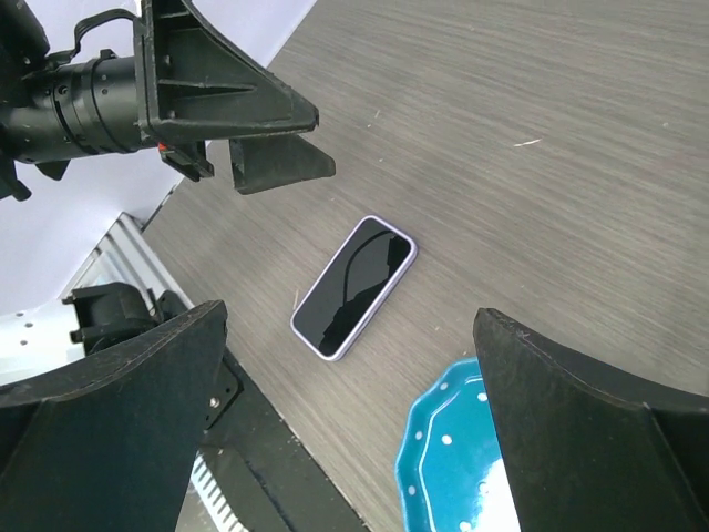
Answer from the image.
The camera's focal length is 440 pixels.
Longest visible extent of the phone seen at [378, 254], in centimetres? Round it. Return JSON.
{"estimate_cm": 15}
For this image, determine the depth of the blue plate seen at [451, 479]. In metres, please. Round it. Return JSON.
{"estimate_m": 0.35}
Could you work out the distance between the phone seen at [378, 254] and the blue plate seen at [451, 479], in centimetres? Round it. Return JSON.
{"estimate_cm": 22}
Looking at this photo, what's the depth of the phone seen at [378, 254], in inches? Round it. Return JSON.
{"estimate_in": 18}
